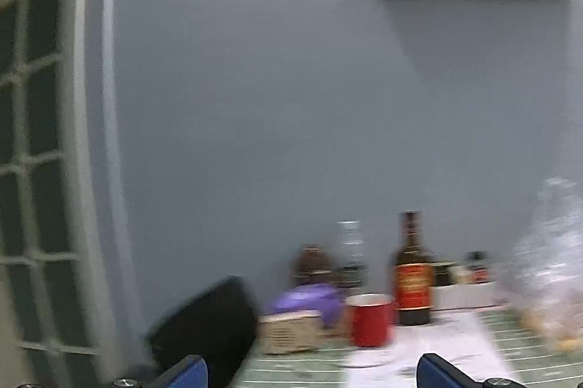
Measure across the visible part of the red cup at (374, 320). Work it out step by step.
Actual size ≈ 8.3 cm
Edges: (351, 322), (392, 319)
Size in pixels = sqrt((392 - 351)^2 + (322 - 319)^2) = 41 px
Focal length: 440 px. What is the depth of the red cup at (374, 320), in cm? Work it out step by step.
Distance = focal length * actual size / size in pixels = 440 * 8.3 / 41 = 89.1 cm
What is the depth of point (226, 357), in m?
0.81
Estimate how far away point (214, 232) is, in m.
1.13
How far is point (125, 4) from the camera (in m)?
1.03
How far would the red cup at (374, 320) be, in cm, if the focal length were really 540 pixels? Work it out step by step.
Distance = focal length * actual size / size in pixels = 540 * 8.3 / 41 = 109.3 cm
